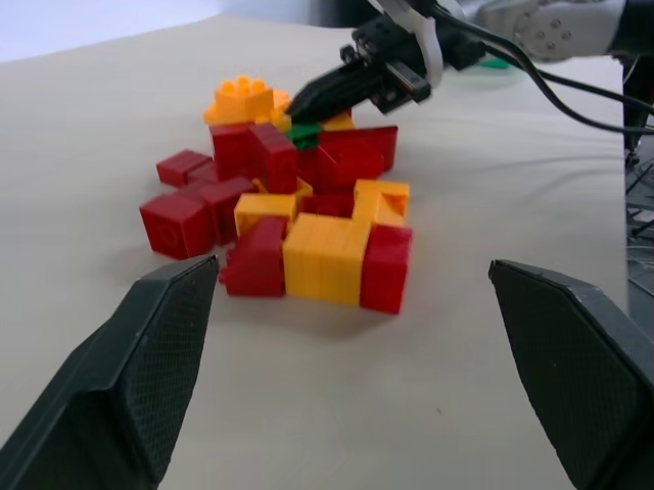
<question>Depth estimate for pixel x=293, y=173, please. Give it in inches. Digits only.</question>
<answer>9.3</answer>
<question>Give the depth of pixel x=392, y=306 relative to the camera. Give it in inches. Digits only.</question>
<answer>7.7</answer>
<question>The green block at x=302, y=131: less than 30 inches from camera? (Y/N)</question>
<answer>Y</answer>
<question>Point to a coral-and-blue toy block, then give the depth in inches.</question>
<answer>coral-and-blue toy block not visible</answer>
